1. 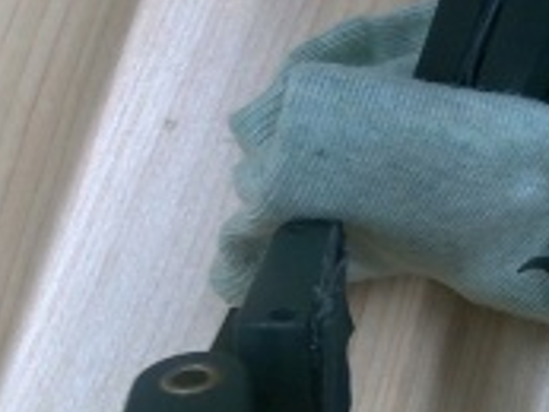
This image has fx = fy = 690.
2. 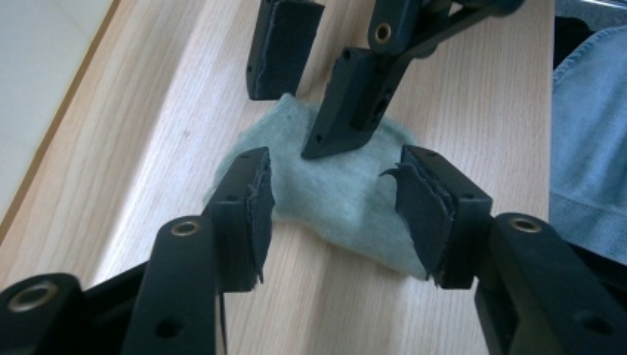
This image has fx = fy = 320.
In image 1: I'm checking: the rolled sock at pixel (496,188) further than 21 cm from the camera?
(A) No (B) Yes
A
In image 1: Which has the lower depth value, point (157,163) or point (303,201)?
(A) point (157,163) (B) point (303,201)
B
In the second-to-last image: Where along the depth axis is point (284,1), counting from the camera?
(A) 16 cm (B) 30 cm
A
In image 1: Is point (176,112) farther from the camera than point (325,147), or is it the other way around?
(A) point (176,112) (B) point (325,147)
A
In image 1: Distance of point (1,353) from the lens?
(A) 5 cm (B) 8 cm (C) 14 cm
C
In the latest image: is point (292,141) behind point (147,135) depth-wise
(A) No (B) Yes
A
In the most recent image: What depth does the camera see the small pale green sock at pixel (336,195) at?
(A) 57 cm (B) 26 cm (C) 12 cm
C
